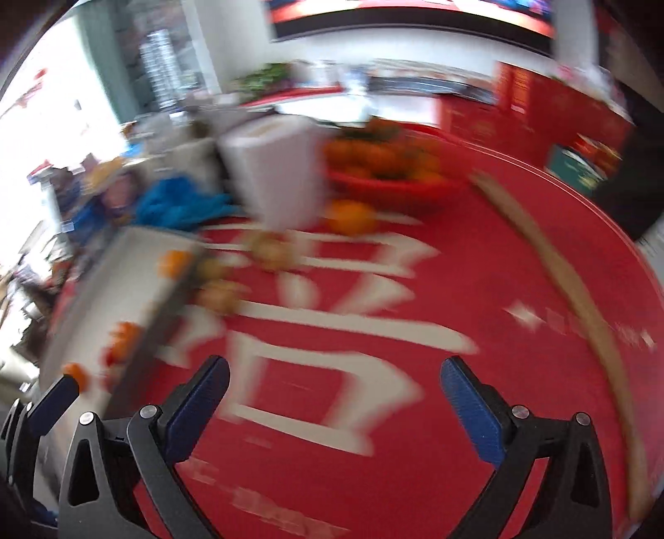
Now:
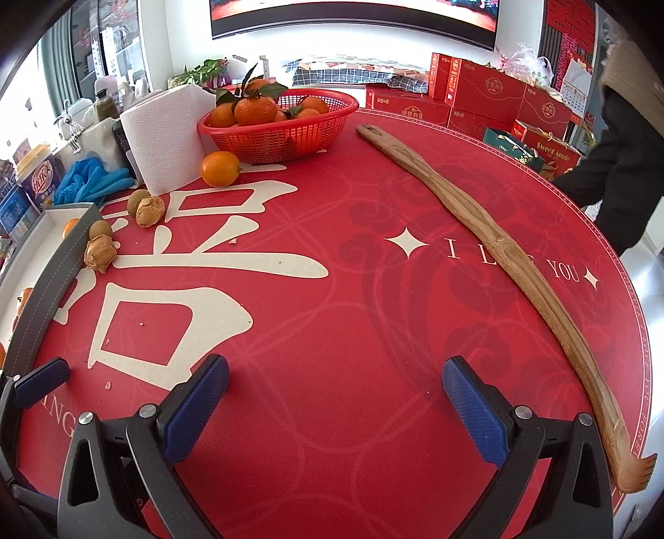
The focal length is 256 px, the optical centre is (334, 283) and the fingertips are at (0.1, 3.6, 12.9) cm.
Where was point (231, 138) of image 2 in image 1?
[363, 188]
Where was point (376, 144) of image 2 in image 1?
[490, 197]
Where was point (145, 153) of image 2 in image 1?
[264, 190]
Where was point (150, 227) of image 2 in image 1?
[275, 273]
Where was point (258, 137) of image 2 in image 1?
[392, 193]
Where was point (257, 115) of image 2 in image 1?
[382, 162]
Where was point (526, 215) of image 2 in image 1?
[609, 281]
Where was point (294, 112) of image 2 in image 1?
[414, 158]
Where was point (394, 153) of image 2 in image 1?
[506, 211]
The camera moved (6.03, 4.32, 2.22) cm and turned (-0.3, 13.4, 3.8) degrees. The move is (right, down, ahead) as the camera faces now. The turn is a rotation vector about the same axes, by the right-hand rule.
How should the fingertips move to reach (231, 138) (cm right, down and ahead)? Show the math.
In image 1: (363, 188)
Lens distortion: too large to triangulate
Estimated depth ≈ 18.3 cm
Right of the camera ≈ -9.0 cm
Down from the camera ≈ -12.6 cm
From the fingertips = (right, down, depth) - fingertips = (-9.0, -12.6, 18.3) - (0.1, 3.6, 12.9) = (-9.1, -16.2, 5.4) cm
Between the fingers? no
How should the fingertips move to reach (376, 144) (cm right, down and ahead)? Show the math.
In image 1: (490, 197)
Lens distortion: significant, but it mostly cancels in the depth
Corrected for the turn = (490, 197) rotated by (0.3, -13.4, -3.8) degrees = (412, 197)
Shift in y = 197 - 144 = 53 px
Pixels from centre = 197 - 283 = -86 px
Depth = (focal length * move down - pixels from centre * move ahead) / shift = (256 * 4.32 - (-86) * 2.22) / 53 = (1105.92 - (-190.92)) / 53 = 1296.84 / 53 = 24.5 cm
Right of the camera ≈ 4.5 cm
Down from the camera ≈ -15.1 cm
From the fingertips = (right, down, depth) - fingertips = (4.5, -15.1, 24.5) - (0.1, 3.6, 12.9) = (4.4, -18.7, 11.6) cm
Between the fingers? no
